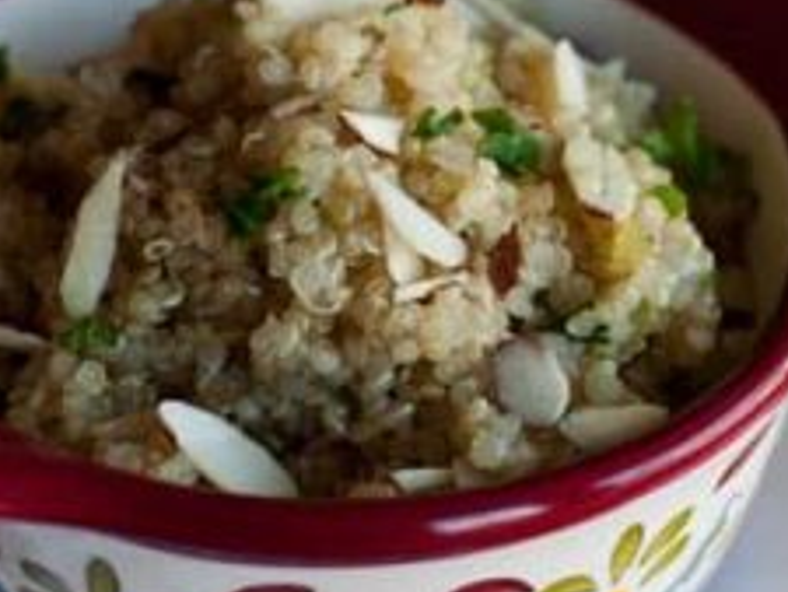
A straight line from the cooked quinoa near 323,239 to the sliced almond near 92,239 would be 32 millimeters long.
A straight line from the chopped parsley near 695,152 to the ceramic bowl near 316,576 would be 100 millimeters long.
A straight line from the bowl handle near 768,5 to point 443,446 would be 99 millimeters long.
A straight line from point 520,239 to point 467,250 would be 8 millimeters long.
